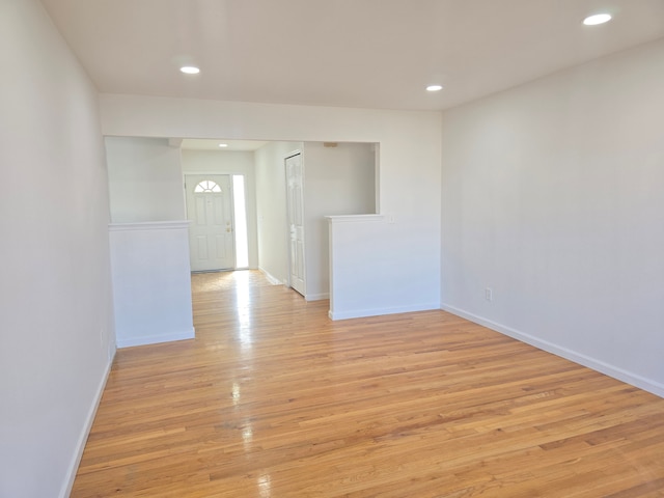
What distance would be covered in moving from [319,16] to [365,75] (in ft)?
3.92

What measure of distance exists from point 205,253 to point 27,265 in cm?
708

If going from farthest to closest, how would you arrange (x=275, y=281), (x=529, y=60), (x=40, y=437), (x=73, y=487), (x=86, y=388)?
(x=275, y=281)
(x=529, y=60)
(x=86, y=388)
(x=73, y=487)
(x=40, y=437)

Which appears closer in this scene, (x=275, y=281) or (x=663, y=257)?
(x=663, y=257)

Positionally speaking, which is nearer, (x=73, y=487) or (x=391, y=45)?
(x=73, y=487)

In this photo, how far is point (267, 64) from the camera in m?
3.16

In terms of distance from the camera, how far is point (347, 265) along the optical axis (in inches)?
196

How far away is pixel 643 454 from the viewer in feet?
7.48

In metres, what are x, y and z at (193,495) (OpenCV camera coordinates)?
(-0.66, 1.18, 2.03)

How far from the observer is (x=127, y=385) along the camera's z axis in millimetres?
3287

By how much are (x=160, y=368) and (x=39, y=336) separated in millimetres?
1922

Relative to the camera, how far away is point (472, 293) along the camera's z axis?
4.77 meters

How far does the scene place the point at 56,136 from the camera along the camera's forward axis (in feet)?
7.64

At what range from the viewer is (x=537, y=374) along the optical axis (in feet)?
11.0

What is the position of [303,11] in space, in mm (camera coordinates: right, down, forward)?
(-155, -1286, 2307)

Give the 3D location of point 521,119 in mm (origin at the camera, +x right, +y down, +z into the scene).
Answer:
(1750, -1194, 3928)

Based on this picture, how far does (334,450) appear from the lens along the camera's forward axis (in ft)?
7.79

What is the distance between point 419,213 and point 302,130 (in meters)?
1.73

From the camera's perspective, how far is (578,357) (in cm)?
352

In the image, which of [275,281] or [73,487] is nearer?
[73,487]

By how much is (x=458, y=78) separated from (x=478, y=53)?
612mm

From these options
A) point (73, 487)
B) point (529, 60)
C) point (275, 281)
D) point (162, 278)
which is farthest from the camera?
point (275, 281)

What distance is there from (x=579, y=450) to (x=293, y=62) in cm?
308
